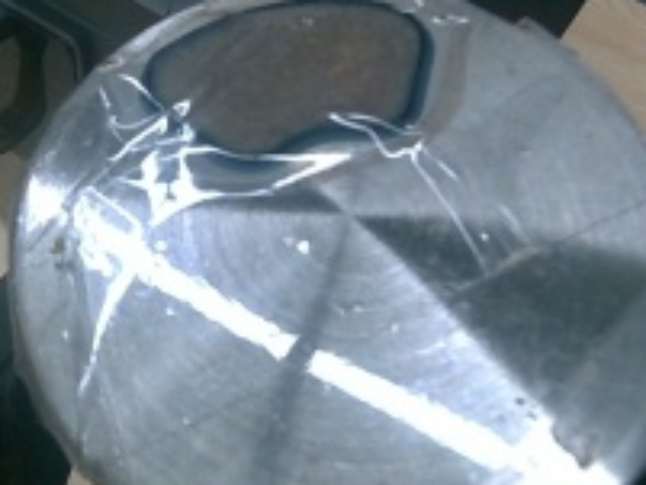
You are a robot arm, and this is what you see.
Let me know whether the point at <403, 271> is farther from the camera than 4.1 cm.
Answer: yes
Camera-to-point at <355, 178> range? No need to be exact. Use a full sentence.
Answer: From where the picture was taken, the point at <355, 178> is about 7 cm away.
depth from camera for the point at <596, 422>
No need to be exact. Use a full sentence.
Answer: The camera is separated from the point at <596, 422> by 7 cm.
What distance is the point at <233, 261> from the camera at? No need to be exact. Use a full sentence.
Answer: From the lens, the point at <233, 261> is about 7 cm away.
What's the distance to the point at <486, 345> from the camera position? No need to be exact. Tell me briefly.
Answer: The camera depth at the point at <486, 345> is 7 cm.
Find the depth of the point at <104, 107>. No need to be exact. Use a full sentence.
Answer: The z-distance from the camera to the point at <104, 107> is 7 cm.
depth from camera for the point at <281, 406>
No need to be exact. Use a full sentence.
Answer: Relative to the camera, the point at <281, 406> sits at a depth of 6 cm.
